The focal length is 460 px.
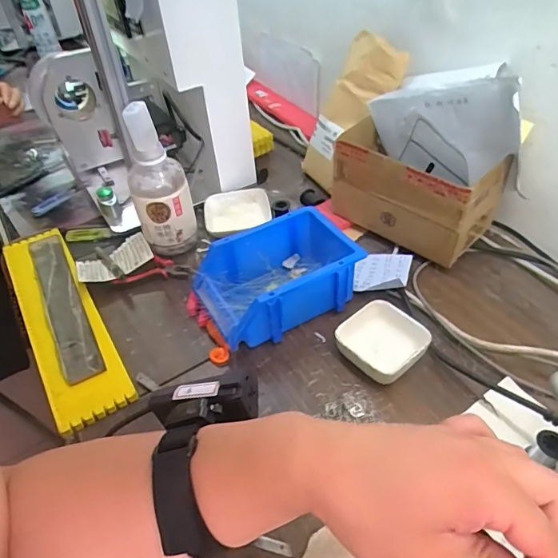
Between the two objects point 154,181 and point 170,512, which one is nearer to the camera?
point 170,512

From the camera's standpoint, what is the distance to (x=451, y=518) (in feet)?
0.73

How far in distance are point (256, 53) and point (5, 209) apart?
2.152 feet

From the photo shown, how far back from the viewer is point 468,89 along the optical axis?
1.747 ft

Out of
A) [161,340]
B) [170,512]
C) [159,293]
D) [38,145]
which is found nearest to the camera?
[170,512]

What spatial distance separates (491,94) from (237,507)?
0.50 meters

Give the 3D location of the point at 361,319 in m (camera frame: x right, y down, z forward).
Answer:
(0.096, 0.047, 0.530)

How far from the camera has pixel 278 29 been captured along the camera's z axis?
39.30 inches

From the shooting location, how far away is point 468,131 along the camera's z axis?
57.1 centimetres

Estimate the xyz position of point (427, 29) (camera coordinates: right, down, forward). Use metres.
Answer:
(0.197, -0.332, 0.606)

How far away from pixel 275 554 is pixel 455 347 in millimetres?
286

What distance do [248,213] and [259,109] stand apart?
0.38 m

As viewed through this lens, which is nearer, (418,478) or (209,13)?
(418,478)

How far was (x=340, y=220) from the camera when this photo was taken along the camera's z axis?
0.69 m

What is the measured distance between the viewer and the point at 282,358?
52.0 centimetres

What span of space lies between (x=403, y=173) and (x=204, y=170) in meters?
0.36

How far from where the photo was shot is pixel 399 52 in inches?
24.82

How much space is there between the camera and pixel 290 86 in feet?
3.96

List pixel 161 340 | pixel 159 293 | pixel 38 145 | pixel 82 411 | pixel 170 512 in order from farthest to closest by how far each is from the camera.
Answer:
pixel 38 145 > pixel 159 293 > pixel 161 340 > pixel 82 411 > pixel 170 512

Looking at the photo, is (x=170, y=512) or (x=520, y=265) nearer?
(x=170, y=512)

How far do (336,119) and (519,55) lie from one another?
0.902 ft

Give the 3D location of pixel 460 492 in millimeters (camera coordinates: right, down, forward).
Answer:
(89, 104, 222)

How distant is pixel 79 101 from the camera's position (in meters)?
0.86
